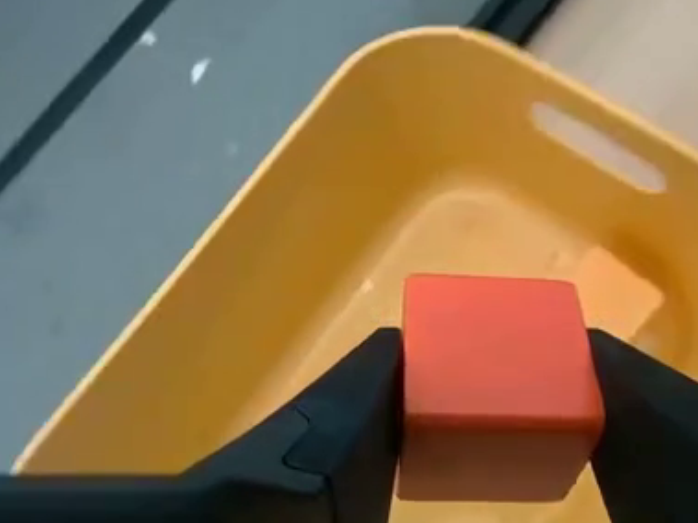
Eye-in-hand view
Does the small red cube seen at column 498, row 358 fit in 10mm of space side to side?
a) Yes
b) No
b)

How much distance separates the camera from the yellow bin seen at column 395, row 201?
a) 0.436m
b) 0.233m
b)

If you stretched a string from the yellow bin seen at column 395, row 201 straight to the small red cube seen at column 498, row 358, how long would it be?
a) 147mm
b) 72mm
a)

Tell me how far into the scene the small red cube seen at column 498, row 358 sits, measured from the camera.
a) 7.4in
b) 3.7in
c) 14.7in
b)

